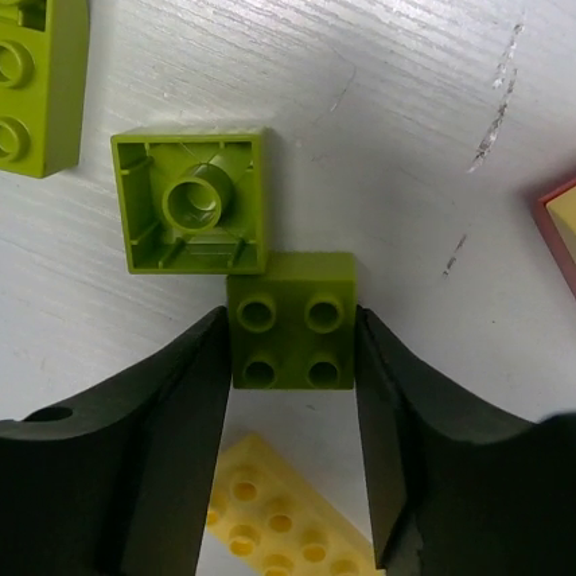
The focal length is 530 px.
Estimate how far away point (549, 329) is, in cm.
15.1
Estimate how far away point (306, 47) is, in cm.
12.6
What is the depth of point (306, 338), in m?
0.133
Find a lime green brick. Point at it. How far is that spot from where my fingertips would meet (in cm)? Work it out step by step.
Where the fingertips would meet: pixel (292, 319), depth ≈ 14.9 cm
Lime green brick: pixel (292, 314), depth ≈ 13.1 cm
Ahead = object depth − fingertip depth = 13.1 − 14.9 = -1.8 cm
Right of the fingertips ≈ 0.1 cm
Down from the fingertips ≈ -0.3 cm
Distance = √(ahead² + right² + down²) = √((-1.8)² + 0.1² + (-0.3)²) = 1.8 cm
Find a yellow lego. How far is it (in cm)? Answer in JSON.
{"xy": [271, 518], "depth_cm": 16.5}
